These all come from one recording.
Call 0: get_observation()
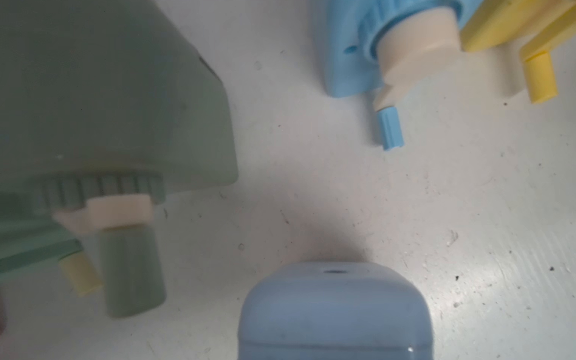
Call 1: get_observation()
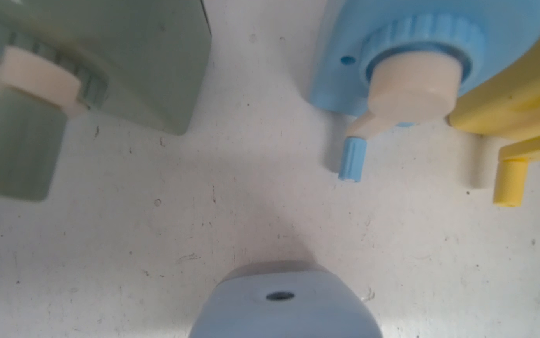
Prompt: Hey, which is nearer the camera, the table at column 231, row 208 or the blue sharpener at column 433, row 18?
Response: blue sharpener

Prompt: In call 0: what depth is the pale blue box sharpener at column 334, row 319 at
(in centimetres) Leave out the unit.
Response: 5.9

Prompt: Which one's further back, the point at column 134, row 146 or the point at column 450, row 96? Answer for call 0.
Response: point at column 450, row 96

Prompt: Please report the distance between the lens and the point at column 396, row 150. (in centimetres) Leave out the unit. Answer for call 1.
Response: 15.1

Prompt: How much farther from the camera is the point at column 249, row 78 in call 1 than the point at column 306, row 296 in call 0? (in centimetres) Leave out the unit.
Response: 9.0

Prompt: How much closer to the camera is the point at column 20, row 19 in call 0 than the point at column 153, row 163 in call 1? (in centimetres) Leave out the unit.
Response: 7.3

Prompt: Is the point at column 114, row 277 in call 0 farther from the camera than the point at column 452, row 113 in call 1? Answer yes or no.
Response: no

